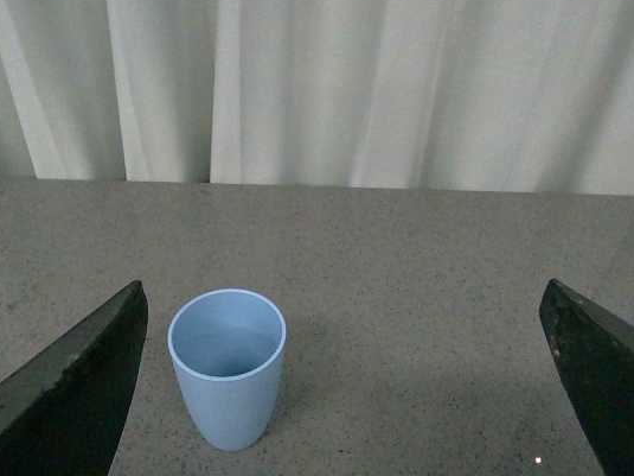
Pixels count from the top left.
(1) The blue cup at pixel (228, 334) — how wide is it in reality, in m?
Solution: It measures about 0.072 metres.
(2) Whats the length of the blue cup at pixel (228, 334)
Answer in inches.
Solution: About 4.5 inches, I think.
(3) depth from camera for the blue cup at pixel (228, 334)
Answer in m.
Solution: 0.364 metres, roughly.
